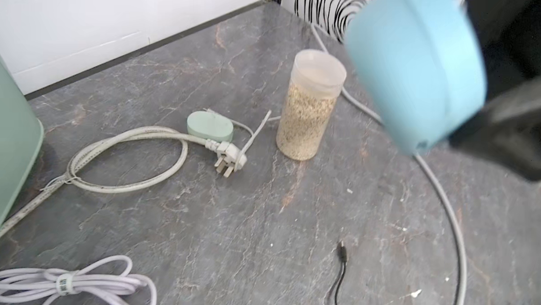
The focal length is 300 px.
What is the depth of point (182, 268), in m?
0.311
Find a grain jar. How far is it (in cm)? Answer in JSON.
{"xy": [311, 107], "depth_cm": 37.2}
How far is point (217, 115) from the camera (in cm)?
41.8
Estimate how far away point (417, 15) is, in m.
0.073
